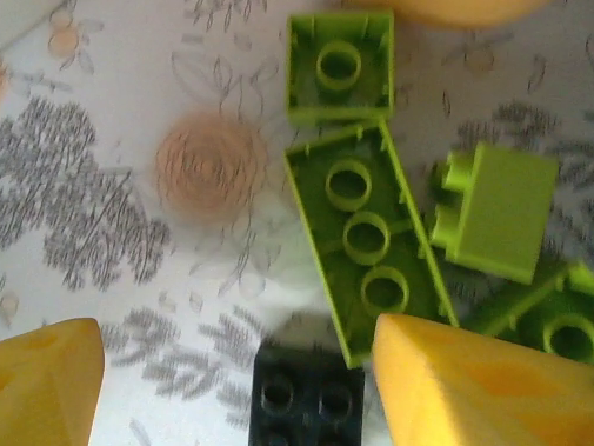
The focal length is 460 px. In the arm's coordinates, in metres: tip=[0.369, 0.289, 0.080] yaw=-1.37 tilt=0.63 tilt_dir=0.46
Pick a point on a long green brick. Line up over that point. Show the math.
Long green brick: pixel (365, 237)
Spot straight below the gripper: (271, 301)
Gap right in the image ≈ 0.030 m
Gap up in the image ≈ 0.020 m
Image right, in the arm's axes = (cos(yaw), sin(yaw)) = (cos(-1.37), sin(-1.37)) = (0.199, -0.980)
Image up, in the arm's axes = (-sin(yaw), cos(yaw)) = (0.980, 0.199)
Move = gap right × image right + gap up × image up = 0.030 × (0.199, -0.980) + 0.020 × (0.980, 0.199) = (0.026, -0.025) m
Goal = tip + move = (0.369, 0.289) + (0.026, -0.025) = (0.395, 0.264) m
Length of the move = √(0.026² + (-0.025)²) = 0.036 m
Lined up to begin with (within 0.02 m)? 0.036 ≥ 0.02, so no
